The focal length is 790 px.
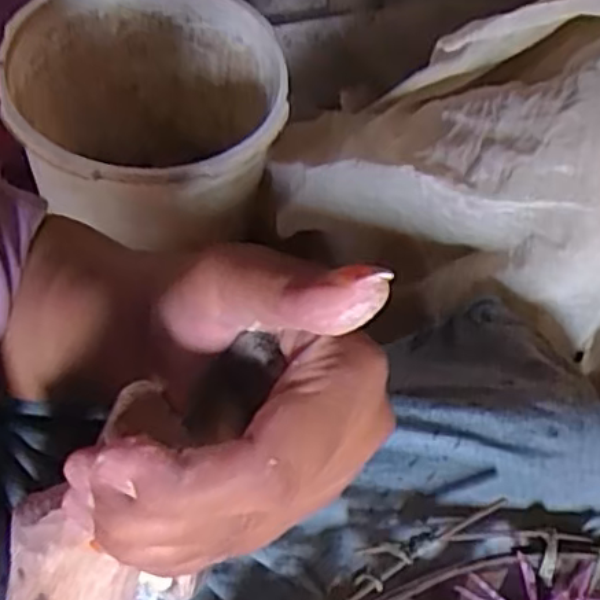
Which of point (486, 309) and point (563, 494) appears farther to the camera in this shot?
point (486, 309)

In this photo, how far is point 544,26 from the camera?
557 millimetres

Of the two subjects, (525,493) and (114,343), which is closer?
(114,343)

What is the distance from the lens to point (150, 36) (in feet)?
2.41

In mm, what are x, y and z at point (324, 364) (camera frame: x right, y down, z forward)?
(6, 17, 202)

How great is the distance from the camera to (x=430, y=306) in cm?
62.3

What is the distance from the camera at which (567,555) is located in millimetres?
391

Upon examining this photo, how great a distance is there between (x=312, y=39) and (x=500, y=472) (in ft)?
2.34

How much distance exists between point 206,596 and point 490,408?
0.19 metres

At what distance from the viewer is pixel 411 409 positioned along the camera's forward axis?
1.406 ft

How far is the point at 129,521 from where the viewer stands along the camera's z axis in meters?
0.20

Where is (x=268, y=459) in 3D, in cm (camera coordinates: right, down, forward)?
(-0.7, 3.8, 18.7)

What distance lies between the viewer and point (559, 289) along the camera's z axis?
52.2 cm

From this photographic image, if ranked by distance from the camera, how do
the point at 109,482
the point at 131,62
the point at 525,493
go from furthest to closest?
the point at 131,62, the point at 525,493, the point at 109,482

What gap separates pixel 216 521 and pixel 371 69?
0.82 metres

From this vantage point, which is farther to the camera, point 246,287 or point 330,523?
point 330,523

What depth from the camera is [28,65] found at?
2.188 feet

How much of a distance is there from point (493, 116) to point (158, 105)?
394mm

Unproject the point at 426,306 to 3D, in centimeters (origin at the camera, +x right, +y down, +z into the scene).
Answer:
(10.0, 0.5, 62.5)

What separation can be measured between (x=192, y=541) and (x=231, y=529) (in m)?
0.01

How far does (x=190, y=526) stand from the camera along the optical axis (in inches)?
7.80

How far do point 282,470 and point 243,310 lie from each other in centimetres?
4.2

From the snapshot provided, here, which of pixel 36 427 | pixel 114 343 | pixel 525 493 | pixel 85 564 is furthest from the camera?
pixel 36 427
